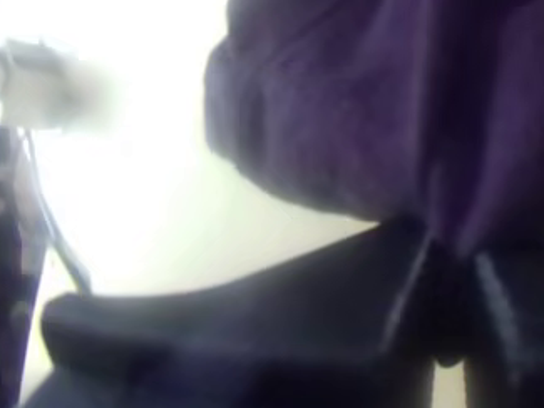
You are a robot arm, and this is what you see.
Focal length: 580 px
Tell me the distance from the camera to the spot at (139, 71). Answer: about 40.3 cm
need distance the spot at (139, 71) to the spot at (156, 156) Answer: about 6.7 cm
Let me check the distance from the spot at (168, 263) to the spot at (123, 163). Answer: about 8.7 cm
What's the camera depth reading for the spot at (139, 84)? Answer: about 40.2 cm
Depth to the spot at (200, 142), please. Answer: about 35.2 cm
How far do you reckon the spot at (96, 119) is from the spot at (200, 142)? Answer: about 14.0 cm
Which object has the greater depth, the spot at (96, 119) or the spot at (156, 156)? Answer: the spot at (96, 119)
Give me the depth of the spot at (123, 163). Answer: about 41.5 cm
